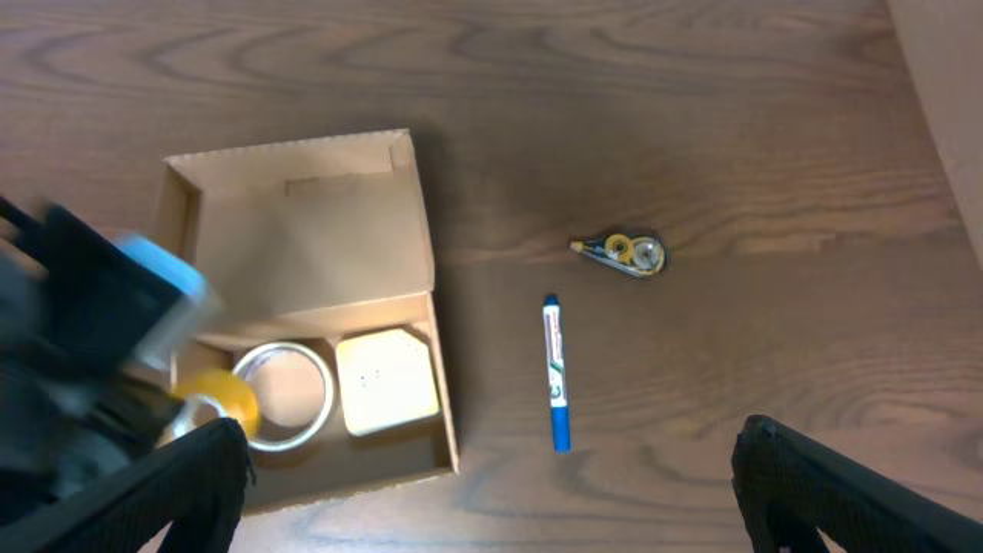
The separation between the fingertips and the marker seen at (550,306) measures 38.3 cm.
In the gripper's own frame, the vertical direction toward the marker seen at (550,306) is down.
